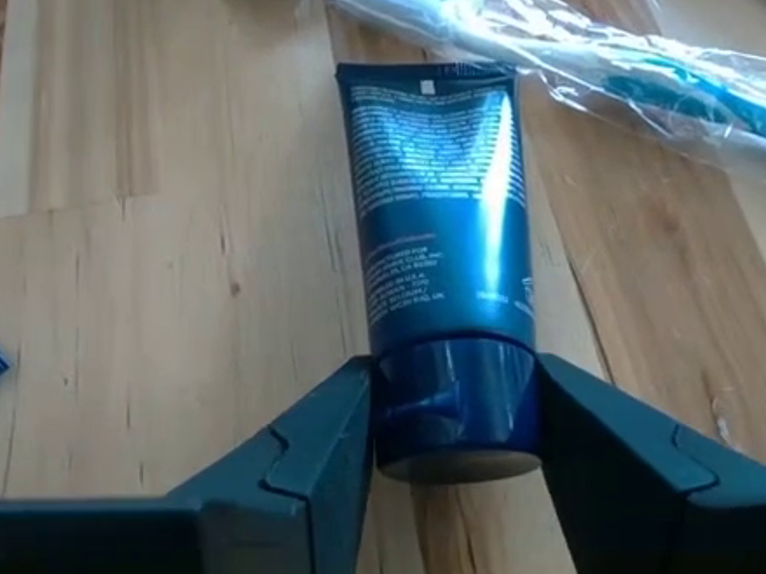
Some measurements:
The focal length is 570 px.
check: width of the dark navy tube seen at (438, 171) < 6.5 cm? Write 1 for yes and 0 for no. 1
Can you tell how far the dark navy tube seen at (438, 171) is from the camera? ~0.112 m
